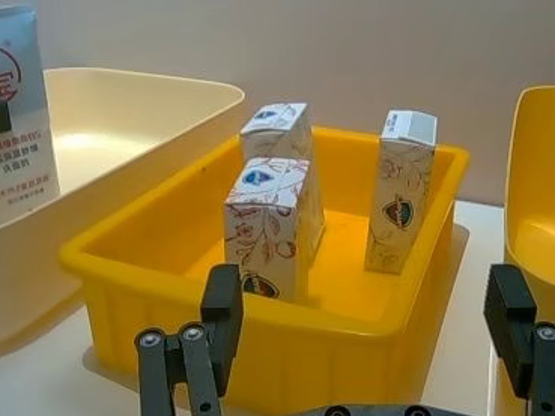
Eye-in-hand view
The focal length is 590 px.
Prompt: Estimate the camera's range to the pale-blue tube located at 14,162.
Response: 408 mm

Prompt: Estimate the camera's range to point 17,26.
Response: 381 mm

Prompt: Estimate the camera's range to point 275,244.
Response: 290 mm

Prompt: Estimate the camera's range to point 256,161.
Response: 330 mm

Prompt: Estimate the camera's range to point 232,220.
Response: 288 mm

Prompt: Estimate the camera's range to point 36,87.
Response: 404 mm

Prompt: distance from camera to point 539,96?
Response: 422 mm

